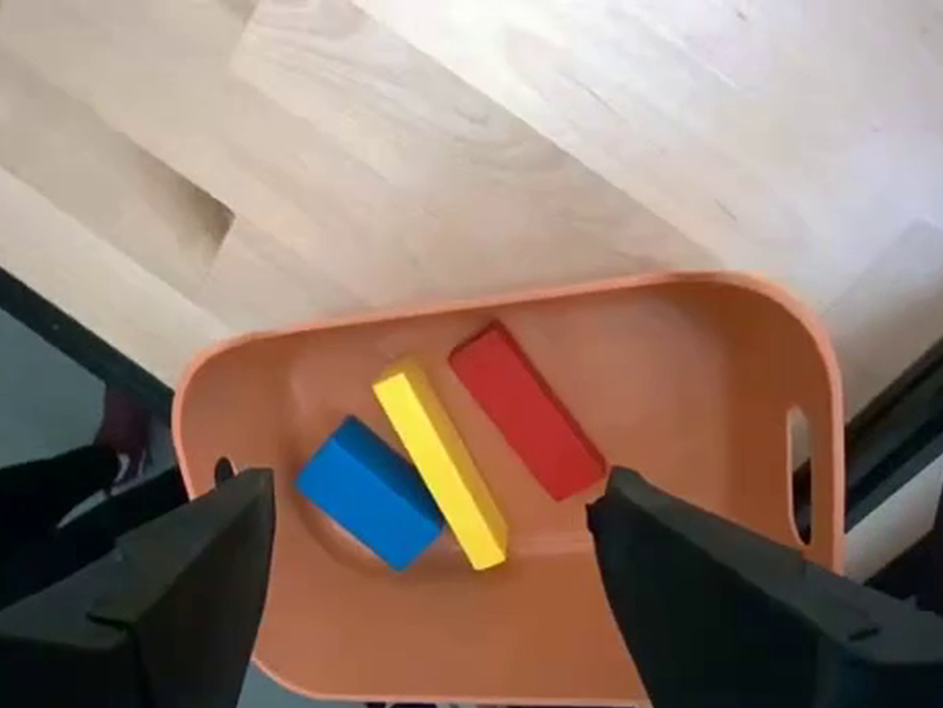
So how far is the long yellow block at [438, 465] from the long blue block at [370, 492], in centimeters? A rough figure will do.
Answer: I get 3 centimeters.
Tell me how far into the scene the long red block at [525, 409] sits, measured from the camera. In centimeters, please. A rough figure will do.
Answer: Looks like 27 centimeters.
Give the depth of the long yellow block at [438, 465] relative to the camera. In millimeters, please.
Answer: Approximately 271 millimeters.
